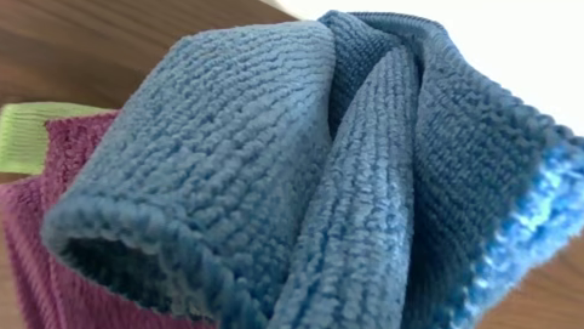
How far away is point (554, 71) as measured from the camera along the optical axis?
33.4 centimetres

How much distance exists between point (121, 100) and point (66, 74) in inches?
1.01

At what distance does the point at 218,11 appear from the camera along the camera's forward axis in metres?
0.241

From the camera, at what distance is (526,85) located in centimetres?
35.9

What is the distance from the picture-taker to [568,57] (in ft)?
1.039

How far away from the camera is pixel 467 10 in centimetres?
28.7

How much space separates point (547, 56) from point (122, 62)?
327 millimetres

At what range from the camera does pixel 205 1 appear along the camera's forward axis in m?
0.238

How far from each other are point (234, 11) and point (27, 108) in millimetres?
124

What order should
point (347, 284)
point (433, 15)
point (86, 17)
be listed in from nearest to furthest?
point (347, 284) < point (86, 17) < point (433, 15)

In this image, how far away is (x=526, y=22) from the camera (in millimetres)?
289

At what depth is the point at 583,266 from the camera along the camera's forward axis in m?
0.401

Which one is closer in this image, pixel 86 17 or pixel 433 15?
pixel 86 17

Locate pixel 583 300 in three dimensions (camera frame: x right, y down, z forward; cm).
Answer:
(31.3, 14.6, 39.0)

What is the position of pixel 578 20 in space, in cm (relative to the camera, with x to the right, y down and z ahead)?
(21.8, -11.0, 27.9)

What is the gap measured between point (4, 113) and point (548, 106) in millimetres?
442

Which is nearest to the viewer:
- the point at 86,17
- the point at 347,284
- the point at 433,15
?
the point at 347,284

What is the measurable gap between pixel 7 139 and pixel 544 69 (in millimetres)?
391

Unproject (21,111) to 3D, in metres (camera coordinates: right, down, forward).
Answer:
(-0.118, -0.023, 0.183)

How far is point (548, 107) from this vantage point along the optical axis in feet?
1.263

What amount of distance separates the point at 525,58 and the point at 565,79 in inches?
2.12
